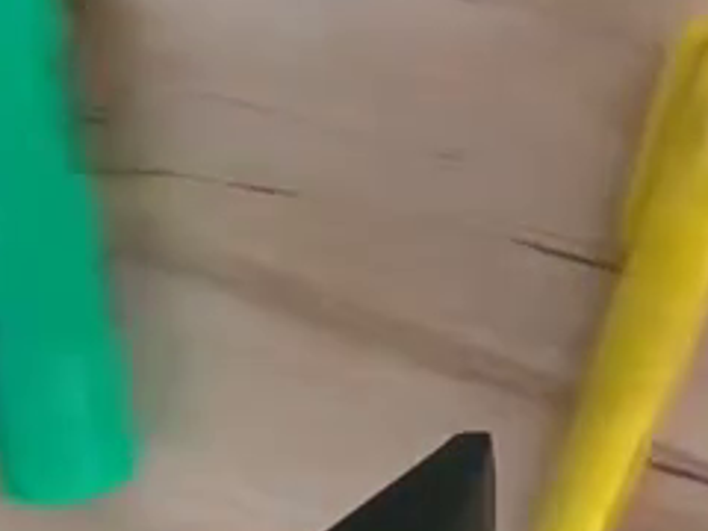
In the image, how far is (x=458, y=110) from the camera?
12.5 centimetres

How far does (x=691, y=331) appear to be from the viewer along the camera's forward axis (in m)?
0.12

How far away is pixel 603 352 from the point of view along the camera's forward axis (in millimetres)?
128

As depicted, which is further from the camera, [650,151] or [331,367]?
[331,367]

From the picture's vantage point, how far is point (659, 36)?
0.12m

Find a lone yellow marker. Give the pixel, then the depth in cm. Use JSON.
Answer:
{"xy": [668, 287], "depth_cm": 12.1}

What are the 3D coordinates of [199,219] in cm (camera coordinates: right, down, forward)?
(-2.0, -0.6, 14.0)

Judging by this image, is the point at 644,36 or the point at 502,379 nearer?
the point at 644,36

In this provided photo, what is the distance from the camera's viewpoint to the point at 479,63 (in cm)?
12.3

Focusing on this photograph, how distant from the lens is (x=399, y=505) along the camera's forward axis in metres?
0.09

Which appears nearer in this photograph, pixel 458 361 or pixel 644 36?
pixel 644 36

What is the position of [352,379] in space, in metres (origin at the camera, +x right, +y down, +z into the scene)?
(0.000, 0.016, 0.142)

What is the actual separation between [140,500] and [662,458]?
81 millimetres

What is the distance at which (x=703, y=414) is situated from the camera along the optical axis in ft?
0.43

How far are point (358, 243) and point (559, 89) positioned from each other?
0.113 feet

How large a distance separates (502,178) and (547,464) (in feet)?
0.14

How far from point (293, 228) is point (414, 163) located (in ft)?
0.06

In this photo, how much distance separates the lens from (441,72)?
0.407ft
